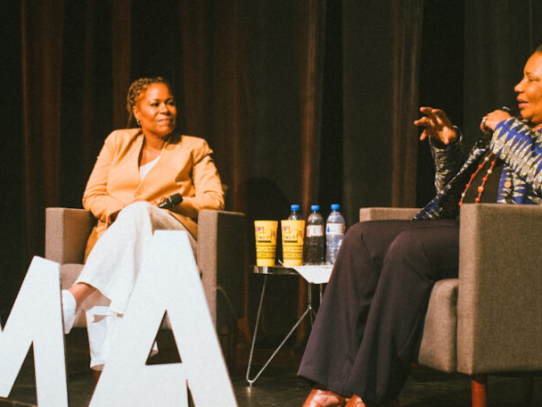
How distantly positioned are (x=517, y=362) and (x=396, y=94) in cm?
153

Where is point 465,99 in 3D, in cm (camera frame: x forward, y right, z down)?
(308, 73, -39)

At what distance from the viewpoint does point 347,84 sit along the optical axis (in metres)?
3.32

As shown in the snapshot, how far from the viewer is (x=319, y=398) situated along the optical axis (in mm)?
2045

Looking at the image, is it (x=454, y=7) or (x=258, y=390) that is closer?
(x=258, y=390)

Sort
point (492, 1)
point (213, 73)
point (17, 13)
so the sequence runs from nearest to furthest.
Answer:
point (492, 1) < point (213, 73) < point (17, 13)

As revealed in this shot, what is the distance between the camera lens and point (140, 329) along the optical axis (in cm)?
146

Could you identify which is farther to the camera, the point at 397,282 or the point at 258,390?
the point at 258,390

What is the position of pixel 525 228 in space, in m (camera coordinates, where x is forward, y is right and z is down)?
(1.89, 0.59, 0.06)

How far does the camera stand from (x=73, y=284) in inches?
108

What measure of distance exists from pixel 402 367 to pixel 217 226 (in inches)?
36.6

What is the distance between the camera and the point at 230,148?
3.73 m

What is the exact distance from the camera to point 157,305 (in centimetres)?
145

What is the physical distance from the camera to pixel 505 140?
6.85ft

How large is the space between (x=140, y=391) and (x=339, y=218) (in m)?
1.58

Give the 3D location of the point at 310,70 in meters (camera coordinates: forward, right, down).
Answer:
(3.42, 0.17, -0.56)

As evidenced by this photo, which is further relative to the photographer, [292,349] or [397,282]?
[292,349]

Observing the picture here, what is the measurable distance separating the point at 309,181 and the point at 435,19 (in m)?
0.81

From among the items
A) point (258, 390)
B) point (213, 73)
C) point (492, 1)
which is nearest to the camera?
point (258, 390)

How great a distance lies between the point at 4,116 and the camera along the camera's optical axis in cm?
487

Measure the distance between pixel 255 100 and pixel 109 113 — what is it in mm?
1053

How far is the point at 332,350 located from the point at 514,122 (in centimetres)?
75

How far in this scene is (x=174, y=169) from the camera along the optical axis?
305 cm
